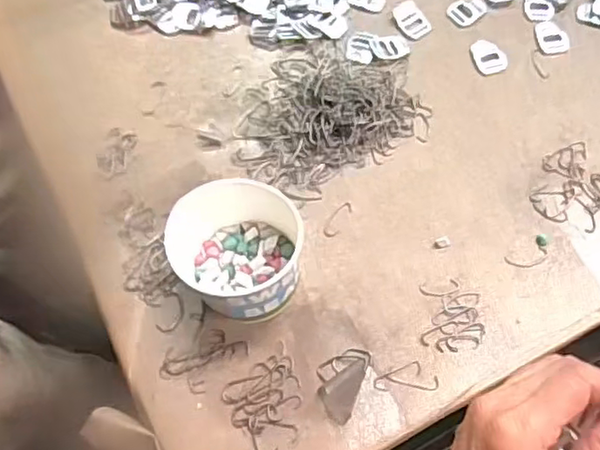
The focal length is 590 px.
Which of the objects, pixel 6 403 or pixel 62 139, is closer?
pixel 62 139

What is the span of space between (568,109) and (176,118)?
0.369 m

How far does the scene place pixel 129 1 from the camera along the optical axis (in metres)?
0.659

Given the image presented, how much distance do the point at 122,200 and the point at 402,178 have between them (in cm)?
24.1

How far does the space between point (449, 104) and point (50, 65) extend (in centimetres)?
37.9

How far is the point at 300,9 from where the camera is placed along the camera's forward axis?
63.5 centimetres

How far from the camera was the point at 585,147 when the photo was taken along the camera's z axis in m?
0.532

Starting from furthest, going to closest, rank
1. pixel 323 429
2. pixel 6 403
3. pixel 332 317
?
1. pixel 6 403
2. pixel 332 317
3. pixel 323 429

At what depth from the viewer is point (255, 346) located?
47.3 centimetres

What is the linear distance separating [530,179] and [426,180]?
0.313ft

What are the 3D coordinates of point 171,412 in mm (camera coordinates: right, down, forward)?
(-93, 141, 452)

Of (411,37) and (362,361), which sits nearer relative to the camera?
(362,361)

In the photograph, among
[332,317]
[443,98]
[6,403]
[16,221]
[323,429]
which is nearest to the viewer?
[323,429]

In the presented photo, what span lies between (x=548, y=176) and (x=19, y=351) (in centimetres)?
59.1

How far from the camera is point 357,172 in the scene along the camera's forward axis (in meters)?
0.543

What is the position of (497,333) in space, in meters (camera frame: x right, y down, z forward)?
(0.160, 0.088, 0.455)

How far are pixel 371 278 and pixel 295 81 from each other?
21.7cm

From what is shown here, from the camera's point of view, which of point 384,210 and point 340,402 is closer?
point 340,402

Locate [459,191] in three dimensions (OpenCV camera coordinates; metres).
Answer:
(0.145, -0.029, 0.523)

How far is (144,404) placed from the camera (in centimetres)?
45.8

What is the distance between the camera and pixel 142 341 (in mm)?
481

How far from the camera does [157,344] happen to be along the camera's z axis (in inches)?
18.85

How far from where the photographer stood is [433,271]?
0.488 m
